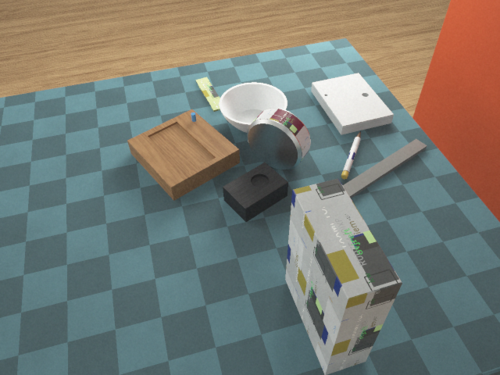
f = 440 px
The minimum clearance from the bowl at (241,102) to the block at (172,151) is 2 cm.
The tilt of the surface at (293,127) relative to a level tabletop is 34°.
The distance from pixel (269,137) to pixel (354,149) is 14 cm.
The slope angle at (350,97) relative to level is 0°.
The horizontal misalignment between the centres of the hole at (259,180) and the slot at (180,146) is 13 cm.
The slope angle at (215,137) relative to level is 0°.
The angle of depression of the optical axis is 48°.
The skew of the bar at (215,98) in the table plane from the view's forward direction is 22°.
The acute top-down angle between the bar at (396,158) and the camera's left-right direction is 37°.
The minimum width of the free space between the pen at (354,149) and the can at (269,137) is 6 cm.
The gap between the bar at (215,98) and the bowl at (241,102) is 2 cm.
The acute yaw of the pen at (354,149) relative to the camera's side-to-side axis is 68°.
